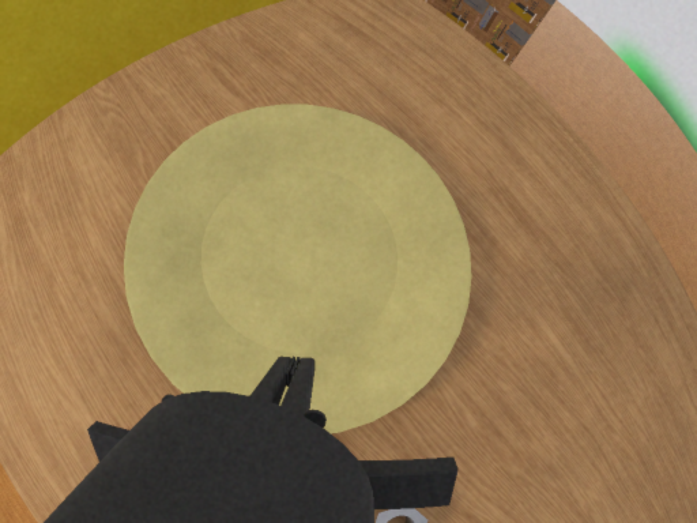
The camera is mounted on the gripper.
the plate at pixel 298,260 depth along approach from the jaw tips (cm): 11.7
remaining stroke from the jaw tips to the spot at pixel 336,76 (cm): 22.3
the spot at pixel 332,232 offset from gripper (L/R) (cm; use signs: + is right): 0.7
